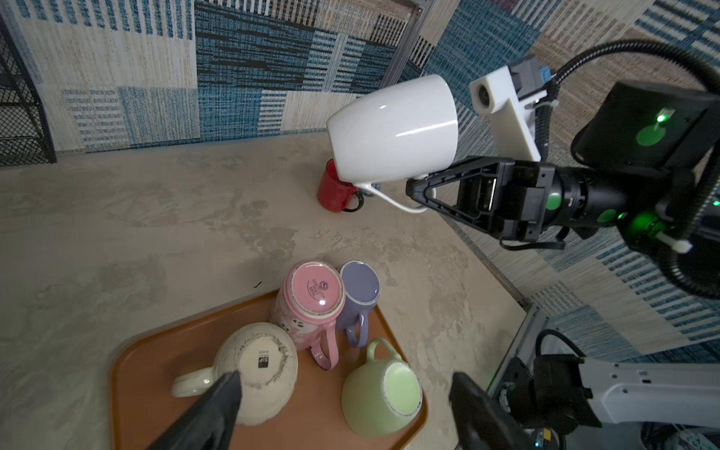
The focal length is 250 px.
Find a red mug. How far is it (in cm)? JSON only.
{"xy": [336, 192], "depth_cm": 55.2}
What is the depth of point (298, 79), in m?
0.65
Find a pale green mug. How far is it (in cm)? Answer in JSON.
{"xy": [381, 389], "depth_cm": 30.1}
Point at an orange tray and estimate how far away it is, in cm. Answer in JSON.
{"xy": [178, 350], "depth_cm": 33.4}
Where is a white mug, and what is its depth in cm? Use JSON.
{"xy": [393, 133], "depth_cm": 20.4}
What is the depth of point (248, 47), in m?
0.52
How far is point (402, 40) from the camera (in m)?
0.75
